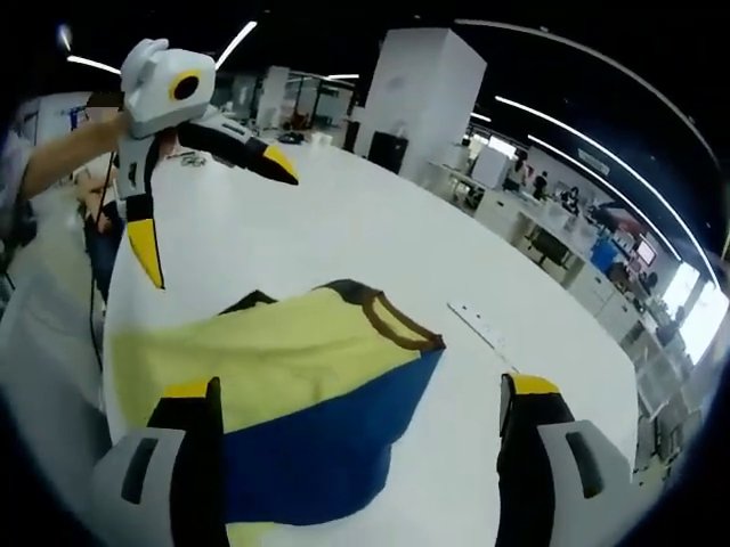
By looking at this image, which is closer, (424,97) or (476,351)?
(476,351)

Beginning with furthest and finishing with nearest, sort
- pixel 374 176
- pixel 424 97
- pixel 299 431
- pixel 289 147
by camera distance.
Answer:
1. pixel 424 97
2. pixel 289 147
3. pixel 374 176
4. pixel 299 431

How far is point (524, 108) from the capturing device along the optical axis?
9.900 feet

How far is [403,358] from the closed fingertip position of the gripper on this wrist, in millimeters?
201

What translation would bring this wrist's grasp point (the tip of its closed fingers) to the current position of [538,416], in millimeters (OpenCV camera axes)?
(55, -3, -69)

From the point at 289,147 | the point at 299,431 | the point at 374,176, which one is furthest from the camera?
the point at 289,147

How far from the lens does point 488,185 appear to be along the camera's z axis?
1987 mm

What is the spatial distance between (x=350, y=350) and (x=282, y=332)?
0.092 m

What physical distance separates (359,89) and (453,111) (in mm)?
1521

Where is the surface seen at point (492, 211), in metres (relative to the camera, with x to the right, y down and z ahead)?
(1.236, -0.598, 1.963)

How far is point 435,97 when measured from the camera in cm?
212.2

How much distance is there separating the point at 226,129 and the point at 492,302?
56.0 centimetres

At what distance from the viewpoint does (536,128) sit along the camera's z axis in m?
3.820

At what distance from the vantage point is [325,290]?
33.9cm

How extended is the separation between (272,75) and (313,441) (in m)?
6.550

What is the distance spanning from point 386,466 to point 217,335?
0.767 feet

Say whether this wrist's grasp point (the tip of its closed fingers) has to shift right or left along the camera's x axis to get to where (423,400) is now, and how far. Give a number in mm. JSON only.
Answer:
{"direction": "right", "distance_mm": 70}

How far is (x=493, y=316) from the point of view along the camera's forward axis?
1.448 feet

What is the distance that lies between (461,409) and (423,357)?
94 millimetres

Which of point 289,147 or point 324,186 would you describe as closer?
point 324,186

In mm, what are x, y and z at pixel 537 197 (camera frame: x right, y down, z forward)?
(4136, -1807, 4290)

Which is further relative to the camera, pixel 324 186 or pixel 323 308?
pixel 324 186

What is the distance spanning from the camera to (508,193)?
2.269 m

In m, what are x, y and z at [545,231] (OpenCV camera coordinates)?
(2.284, -0.535, 2.292)

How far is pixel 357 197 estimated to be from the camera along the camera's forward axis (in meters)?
0.773

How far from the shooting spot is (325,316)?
329 millimetres

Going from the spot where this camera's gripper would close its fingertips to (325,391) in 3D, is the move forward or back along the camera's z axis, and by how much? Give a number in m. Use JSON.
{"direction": "forward", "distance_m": 0.124}
